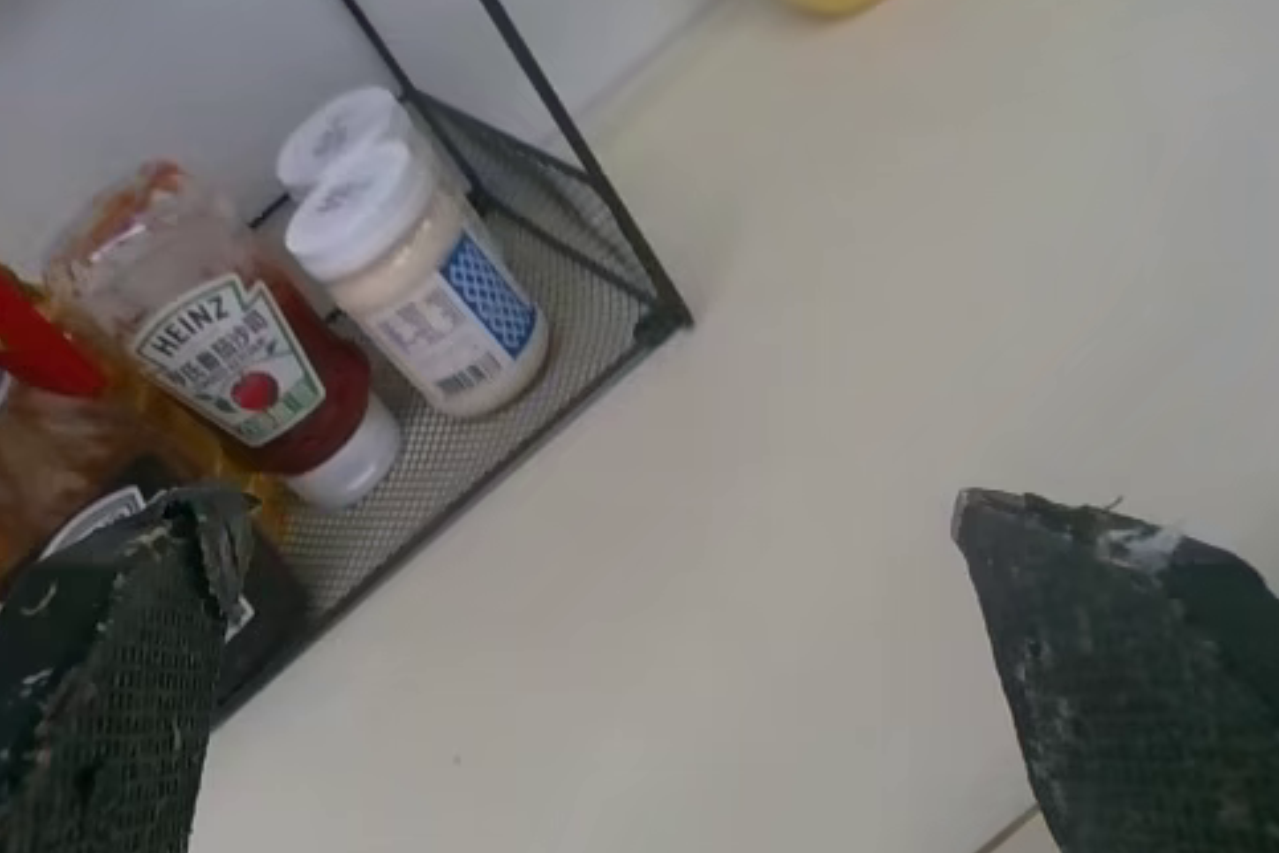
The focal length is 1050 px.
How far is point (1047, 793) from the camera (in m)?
0.085
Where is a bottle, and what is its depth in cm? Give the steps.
Location: (160, 271)
Endpoints: (84, 215), (395, 453)
Span in the image = sqrt((395 - 84)^2 + (453 - 215)^2) = 392 px
True span: about 15.2 cm
Distance from the camera = focal length * true span / span in the image = 1050 * 15.2 / 392 = 40.7 cm
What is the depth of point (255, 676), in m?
0.402
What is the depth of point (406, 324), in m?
0.396
